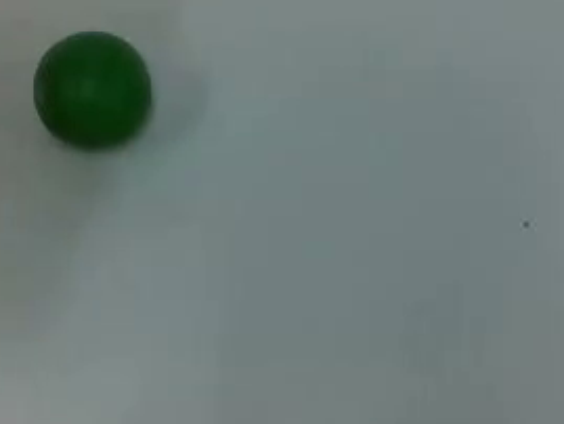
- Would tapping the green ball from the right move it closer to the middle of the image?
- No
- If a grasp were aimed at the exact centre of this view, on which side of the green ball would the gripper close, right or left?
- Right
